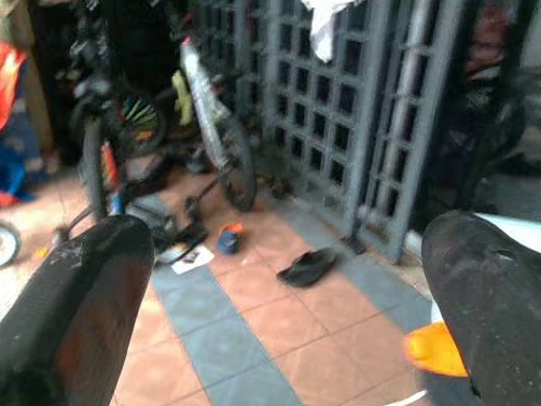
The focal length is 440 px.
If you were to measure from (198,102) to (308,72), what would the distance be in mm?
477

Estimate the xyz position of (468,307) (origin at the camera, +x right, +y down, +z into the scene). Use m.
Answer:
(0.038, 0.020, 0.083)

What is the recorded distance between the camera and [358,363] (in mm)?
1068

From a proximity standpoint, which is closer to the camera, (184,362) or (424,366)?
(424,366)

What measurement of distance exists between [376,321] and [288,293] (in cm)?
25.8

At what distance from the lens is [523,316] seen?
6.8 centimetres

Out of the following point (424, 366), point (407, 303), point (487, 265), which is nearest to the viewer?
point (487, 265)

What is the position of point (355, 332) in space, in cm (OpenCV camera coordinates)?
(22.3, 34.4, 115.1)

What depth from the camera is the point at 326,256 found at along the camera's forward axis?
1372 millimetres

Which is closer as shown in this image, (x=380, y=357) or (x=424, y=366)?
(x=424, y=366)

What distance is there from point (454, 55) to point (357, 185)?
0.472m

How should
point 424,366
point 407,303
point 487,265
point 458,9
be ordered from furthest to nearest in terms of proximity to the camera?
point 407,303 → point 458,9 → point 424,366 → point 487,265

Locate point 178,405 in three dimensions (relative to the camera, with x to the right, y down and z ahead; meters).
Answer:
(-0.209, 0.458, 0.965)

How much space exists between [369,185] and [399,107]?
0.901ft

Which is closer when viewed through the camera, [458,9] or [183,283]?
[458,9]

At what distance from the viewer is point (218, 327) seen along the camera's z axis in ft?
3.767

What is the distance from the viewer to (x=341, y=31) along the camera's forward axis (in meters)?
1.357

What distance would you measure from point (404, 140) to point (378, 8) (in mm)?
372

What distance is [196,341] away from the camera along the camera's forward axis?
1110 mm

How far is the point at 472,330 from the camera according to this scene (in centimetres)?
8.2

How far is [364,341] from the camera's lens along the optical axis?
112.5 centimetres

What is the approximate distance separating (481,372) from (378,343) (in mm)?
1121

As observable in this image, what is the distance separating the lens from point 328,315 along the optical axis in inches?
47.19
